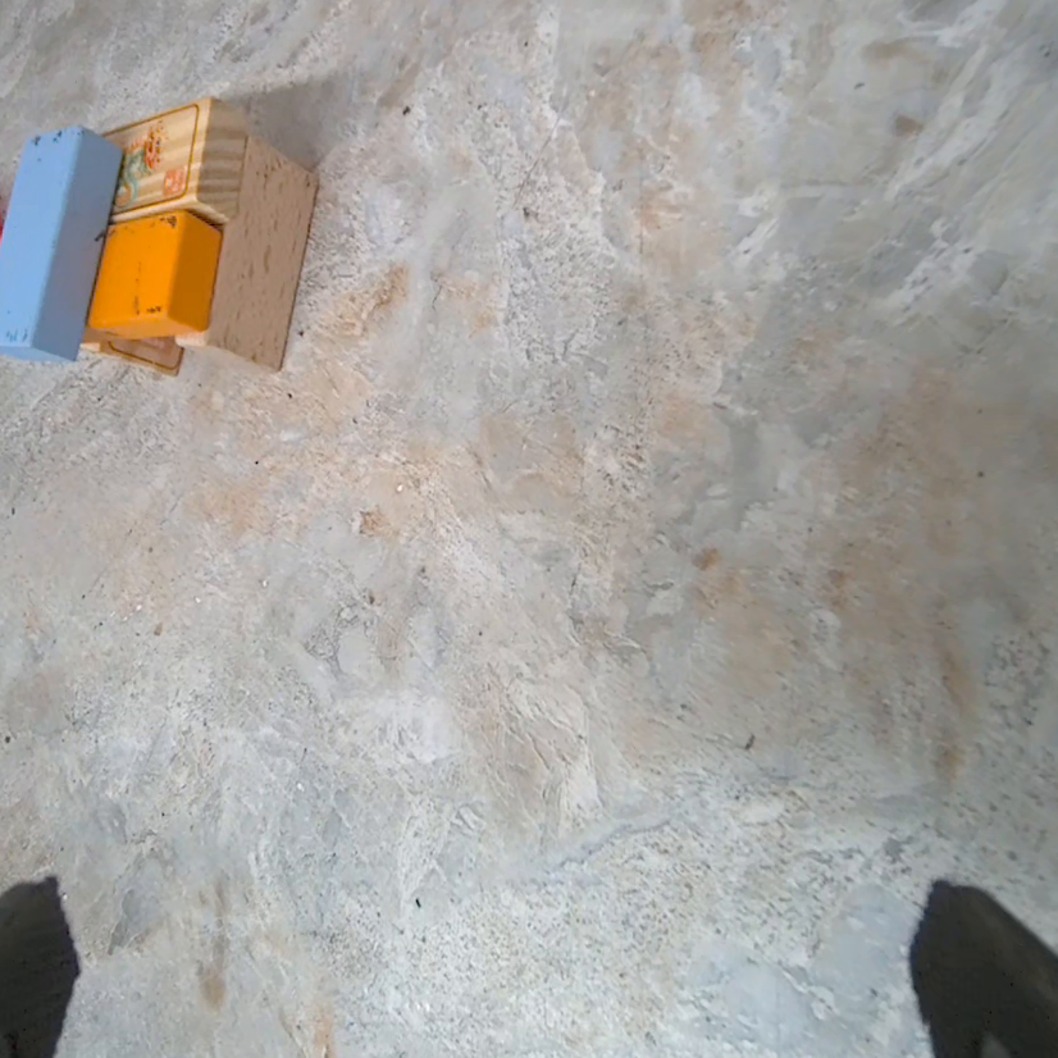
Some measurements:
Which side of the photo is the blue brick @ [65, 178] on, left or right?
left
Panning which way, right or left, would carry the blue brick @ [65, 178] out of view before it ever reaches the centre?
right
